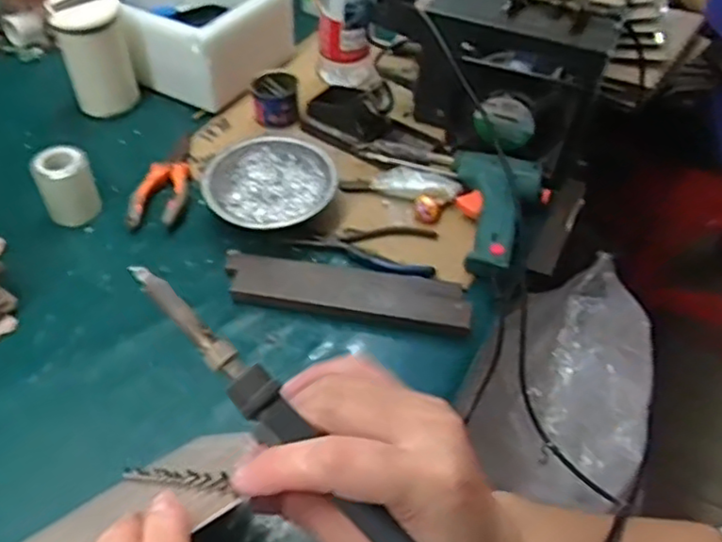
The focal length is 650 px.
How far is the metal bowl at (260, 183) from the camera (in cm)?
65.5
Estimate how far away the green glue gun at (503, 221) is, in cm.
62.7
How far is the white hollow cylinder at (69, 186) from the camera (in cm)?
64.5
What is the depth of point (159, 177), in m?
0.670
